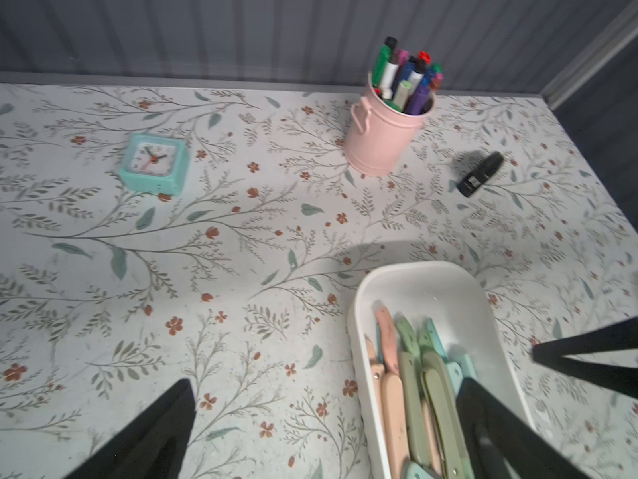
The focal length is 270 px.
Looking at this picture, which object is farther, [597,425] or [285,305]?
[597,425]

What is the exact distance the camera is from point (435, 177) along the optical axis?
452mm

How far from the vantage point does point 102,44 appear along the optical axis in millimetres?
379

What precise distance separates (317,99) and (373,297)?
0.33 metres

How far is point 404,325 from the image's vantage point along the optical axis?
32.4 cm

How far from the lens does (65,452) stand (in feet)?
0.75

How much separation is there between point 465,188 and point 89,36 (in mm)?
590

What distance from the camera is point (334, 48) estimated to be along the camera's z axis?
46.0cm

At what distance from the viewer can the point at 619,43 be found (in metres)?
0.55

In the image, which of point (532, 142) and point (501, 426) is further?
point (532, 142)

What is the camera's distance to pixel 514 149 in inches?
20.97

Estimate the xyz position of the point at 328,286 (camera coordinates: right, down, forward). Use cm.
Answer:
(1.3, 5.5, 33.6)

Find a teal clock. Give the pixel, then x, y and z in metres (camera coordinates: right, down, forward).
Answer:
[154,164], at (-0.196, -0.084, 0.323)

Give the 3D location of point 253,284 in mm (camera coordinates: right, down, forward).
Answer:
(-77, 49, 317)

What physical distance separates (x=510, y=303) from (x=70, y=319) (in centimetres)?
53.4

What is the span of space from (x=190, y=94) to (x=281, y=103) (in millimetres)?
137

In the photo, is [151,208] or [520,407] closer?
[520,407]

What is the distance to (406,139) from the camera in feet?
1.19
